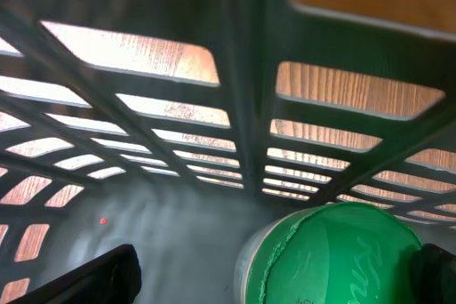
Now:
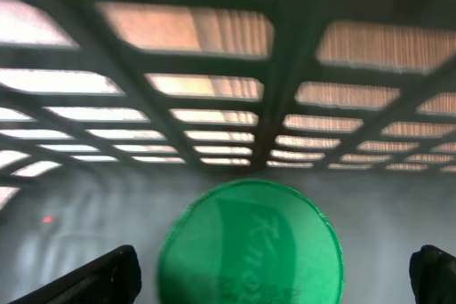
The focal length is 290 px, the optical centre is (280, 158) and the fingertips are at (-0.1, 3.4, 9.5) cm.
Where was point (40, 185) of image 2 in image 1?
[103, 187]
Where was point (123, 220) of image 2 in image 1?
[173, 233]
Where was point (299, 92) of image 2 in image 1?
[414, 154]
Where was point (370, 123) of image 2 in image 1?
out of view
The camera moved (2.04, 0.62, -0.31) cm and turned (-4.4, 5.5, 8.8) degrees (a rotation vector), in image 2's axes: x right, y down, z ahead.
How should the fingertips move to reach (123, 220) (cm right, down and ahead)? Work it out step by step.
Match in image 1: (173, 233)
Lens distortion: small
With the camera's turn undone = (173, 233) rotated by (4.4, -5.5, -8.8) degrees = (154, 230)
Parallax in x = 154 − 123 = 31 px
Pixels from centre = 154 − 280 = -126 px
Depth = (focal length × move right − pixels from centre × move ahead) ÷ parallax = (290 × 2.04 − (-126) × (-0.31)) ÷ 31 = (591.6 − 39.06) ÷ 31 = 552.54 ÷ 31 = 17.8 cm
Right of the camera ≈ -9.8 cm
Down from the camera ≈ 3.9 cm
Offset = (right, down, depth) − fingertips = (-9.8, 3.9, 17.8) − (-0.1, 3.4, 9.5) = (-9.7, 0.5, 8.3) cm
If I closed now, would that point be between the fingertips? no
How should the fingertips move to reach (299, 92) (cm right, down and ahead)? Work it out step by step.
Match in image 1: (414, 154)
Lens distortion: small
With the camera's turn undone = (414, 154) rotated by (4.4, -5.5, -8.8) degrees = (379, 115)
Parallax in x = 379 − 299 = 80 px
Pixels from centre = 379 − 280 = 99 px
Depth = (focal length × move right − pixels from centre × move ahead) ÷ parallax = (290 × 2.04 − 99 × (-0.31)) ÷ 80 = (591.6 − (-30.69)) ÷ 80 = 622.29 ÷ 80 = 7.8 cm
Right of the camera = (x − centre x) × depth ÷ focal length = (299 − 280) × 7.8 ÷ 290 = 0.5 cm
Down from the camera = (y − centre y) × depth ÷ focal length = (92 − 158) × 7.8 ÷ 290 = -1.8 cm
Offset = (right, down, depth) − fingertips = (0.5, -1.8, 7.8) − (-0.1, 3.4, 9.5) = (0.6, -5.2, -1.7) cm
If I closed now, would that point be between the fingertips? no
